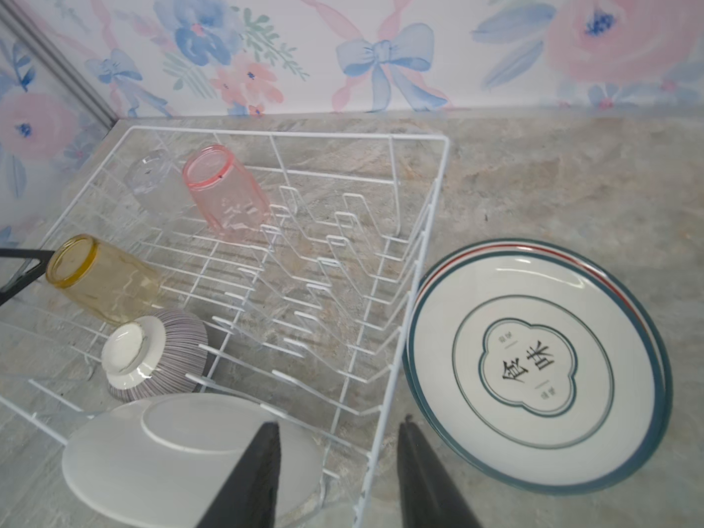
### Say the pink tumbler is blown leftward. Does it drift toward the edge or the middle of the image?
the edge

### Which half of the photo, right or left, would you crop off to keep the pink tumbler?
right

